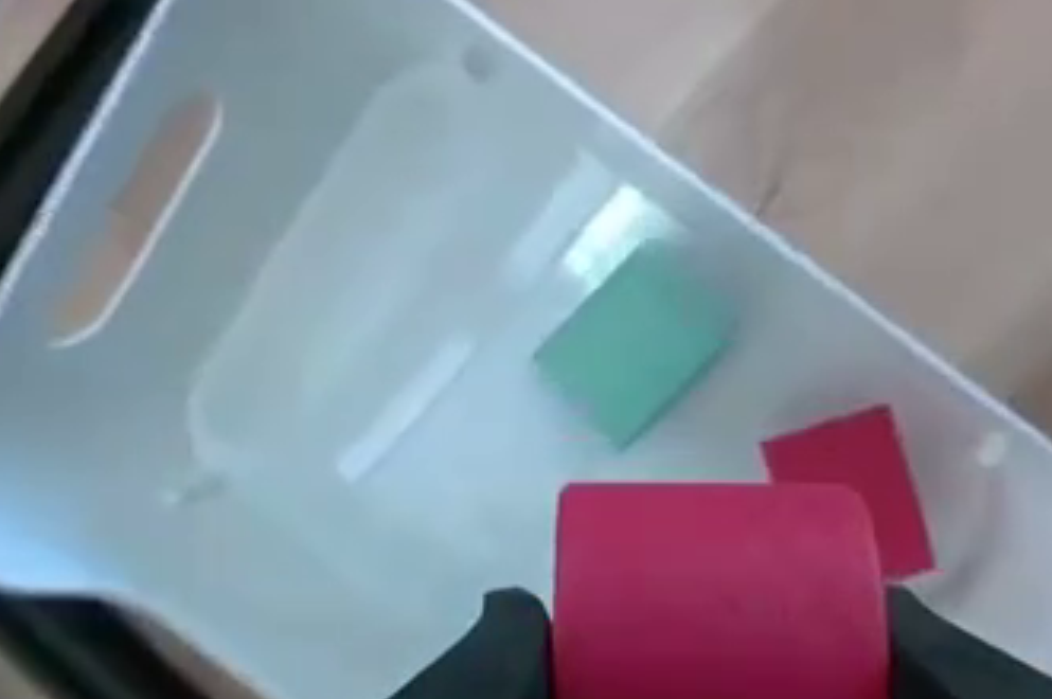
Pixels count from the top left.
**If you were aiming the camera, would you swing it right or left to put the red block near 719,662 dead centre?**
right

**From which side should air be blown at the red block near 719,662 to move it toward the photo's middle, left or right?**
right

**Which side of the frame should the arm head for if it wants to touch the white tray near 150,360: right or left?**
left

